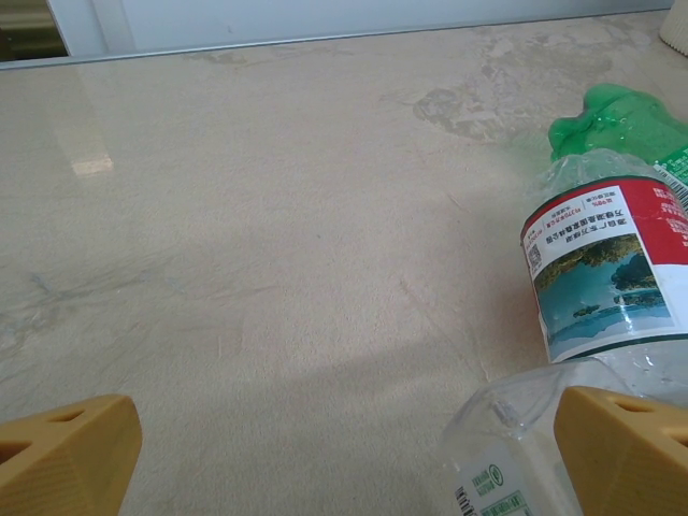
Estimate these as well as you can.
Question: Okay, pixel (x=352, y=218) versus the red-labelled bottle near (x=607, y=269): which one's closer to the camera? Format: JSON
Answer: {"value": "red-labelled bottle near (x=607, y=269)"}

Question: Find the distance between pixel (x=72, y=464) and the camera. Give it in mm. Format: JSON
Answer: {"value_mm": 73}

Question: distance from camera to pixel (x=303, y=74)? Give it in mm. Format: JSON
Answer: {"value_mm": 352}

